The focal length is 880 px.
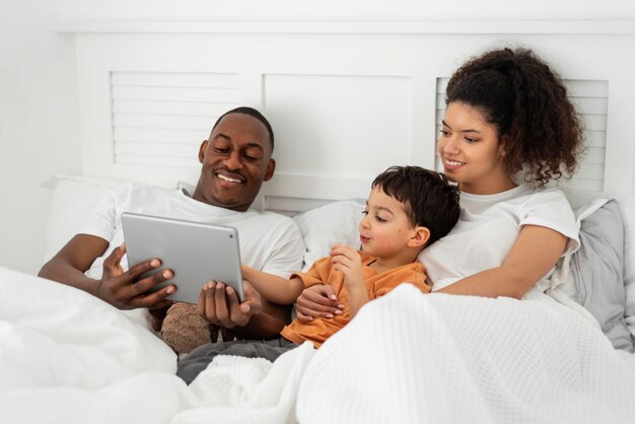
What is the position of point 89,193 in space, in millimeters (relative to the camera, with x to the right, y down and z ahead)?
(-633, -52, 2459)

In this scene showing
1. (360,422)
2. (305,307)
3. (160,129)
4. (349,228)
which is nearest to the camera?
(360,422)

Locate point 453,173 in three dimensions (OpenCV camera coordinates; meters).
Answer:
(0.31, -0.09, 1.98)

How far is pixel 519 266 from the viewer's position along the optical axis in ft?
5.92

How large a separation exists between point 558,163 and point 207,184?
0.86 m

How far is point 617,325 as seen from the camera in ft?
6.29

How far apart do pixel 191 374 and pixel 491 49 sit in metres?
1.07

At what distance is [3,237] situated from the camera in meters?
2.67

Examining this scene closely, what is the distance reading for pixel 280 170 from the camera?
2.42 metres

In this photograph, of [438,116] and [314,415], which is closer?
[314,415]

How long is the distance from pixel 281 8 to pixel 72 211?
0.79 m

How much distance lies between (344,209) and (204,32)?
2.12ft

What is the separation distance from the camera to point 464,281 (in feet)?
5.90

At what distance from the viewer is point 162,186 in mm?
2477

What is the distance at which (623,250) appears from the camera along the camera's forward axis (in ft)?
6.48

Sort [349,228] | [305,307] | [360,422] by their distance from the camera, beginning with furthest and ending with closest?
[349,228] → [305,307] → [360,422]

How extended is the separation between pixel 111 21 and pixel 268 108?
523mm

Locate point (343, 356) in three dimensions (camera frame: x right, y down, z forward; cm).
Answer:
(4, 22, 133)

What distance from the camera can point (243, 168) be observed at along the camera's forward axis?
7.29 feet

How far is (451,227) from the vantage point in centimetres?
197

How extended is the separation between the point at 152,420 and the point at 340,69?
120 cm

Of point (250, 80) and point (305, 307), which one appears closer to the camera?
point (305, 307)
